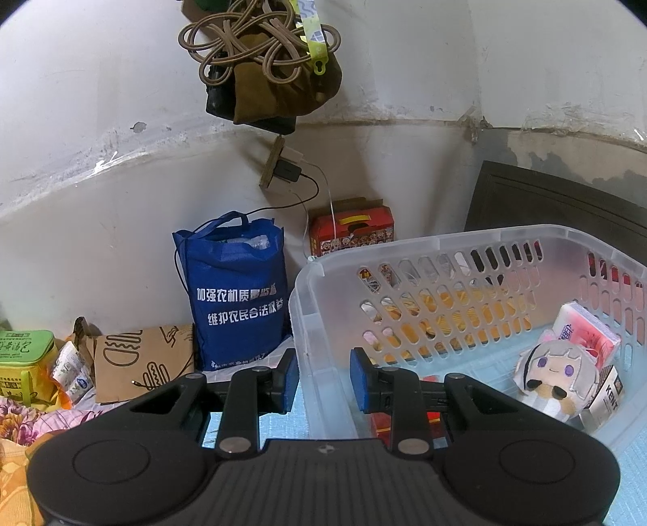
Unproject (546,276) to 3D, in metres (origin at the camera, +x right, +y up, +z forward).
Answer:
(0.228, 0.009, 0.246)

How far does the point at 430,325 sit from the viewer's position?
0.796 feet

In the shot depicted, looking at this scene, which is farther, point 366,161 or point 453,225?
point 453,225

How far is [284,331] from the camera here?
2.580 feet

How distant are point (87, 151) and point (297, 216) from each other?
0.60m

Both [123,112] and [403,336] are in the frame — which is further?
[123,112]

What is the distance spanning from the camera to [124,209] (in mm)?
607

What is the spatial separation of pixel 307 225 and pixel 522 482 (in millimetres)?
838

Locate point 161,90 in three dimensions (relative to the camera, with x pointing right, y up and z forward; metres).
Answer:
(-0.385, 0.464, 0.529)

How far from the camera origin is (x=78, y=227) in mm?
563

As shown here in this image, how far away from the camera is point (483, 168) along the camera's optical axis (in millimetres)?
1001

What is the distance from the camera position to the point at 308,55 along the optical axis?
1.364ft

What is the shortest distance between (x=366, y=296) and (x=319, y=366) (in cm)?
10.4

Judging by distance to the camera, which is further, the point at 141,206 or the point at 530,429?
the point at 141,206

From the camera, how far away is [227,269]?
0.65 metres

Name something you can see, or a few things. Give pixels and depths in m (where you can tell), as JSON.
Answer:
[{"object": "red carton", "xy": [352, 231], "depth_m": 0.861}, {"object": "translucent plastic basket", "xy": [441, 251], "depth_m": 0.221}, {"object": "pink tissue pack", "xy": [582, 332]}, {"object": "grey-haired plush doll", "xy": [554, 376], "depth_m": 0.159}, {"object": "green box", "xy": [24, 356]}, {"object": "KENT box", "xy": [607, 397]}]

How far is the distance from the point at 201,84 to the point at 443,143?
811mm

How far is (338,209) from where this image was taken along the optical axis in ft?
2.86
